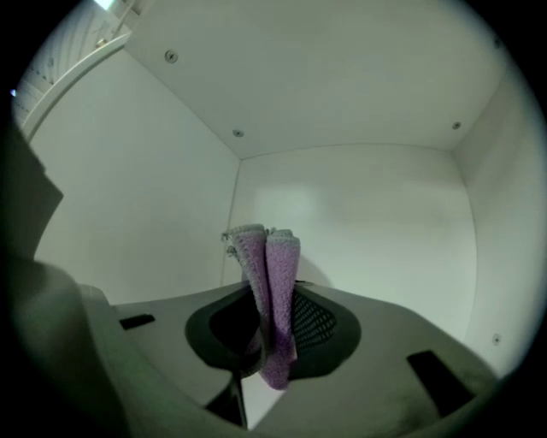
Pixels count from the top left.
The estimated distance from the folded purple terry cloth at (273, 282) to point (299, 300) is 23mm.
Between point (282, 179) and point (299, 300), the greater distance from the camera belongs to point (282, 179).
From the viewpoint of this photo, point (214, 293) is 73mm away.
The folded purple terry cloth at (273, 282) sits 88mm from the camera.
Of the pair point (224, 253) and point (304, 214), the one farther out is point (224, 253).
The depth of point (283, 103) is 122mm.
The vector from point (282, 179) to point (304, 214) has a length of 63mm.
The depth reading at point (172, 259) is 115mm.
